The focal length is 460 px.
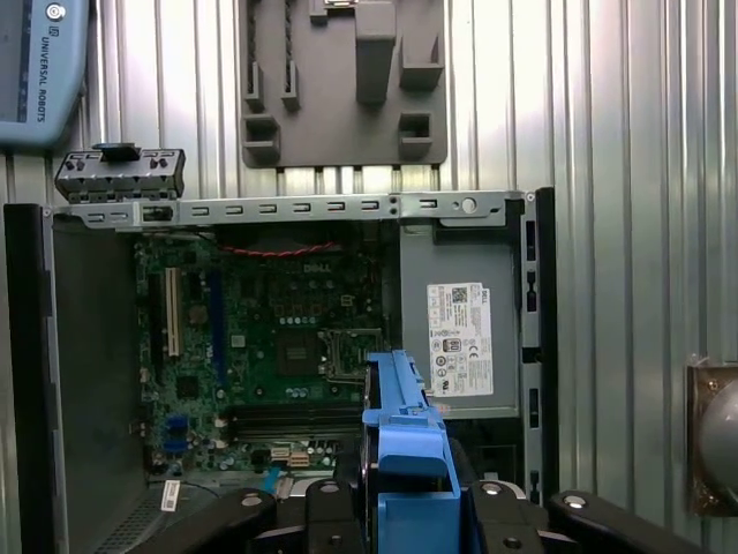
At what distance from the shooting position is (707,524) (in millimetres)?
478

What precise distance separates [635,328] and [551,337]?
0.776ft

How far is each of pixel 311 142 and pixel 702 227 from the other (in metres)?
0.418

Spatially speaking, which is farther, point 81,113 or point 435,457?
point 81,113

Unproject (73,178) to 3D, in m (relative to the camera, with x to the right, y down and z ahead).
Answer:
(-0.218, -0.077, 0.332)

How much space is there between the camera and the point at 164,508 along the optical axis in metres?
0.396

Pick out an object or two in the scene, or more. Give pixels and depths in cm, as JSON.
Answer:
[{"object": "power-supply box", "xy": [461, 335], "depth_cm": 31.3}, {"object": "motherboard", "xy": [278, 347], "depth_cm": 45.3}]

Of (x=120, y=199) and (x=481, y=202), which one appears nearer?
(x=481, y=202)

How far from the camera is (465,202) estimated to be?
11.81 inches

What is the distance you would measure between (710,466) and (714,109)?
1.210 ft

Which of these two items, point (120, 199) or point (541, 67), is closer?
point (120, 199)

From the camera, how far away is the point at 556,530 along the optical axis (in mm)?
106

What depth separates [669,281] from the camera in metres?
0.475

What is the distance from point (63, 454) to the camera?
0.306 meters

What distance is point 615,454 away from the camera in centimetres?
47.8

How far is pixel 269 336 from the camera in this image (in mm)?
454

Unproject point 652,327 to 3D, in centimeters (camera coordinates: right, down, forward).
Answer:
(29.8, 4.6, 47.5)

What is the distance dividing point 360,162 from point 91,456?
34.9 centimetres
